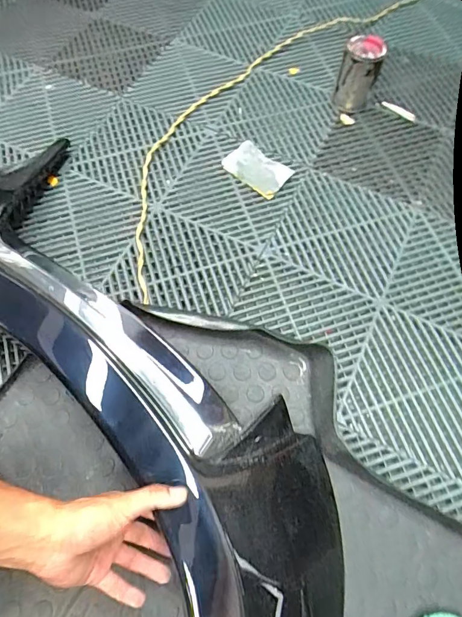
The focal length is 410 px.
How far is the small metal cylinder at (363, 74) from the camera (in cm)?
75.3
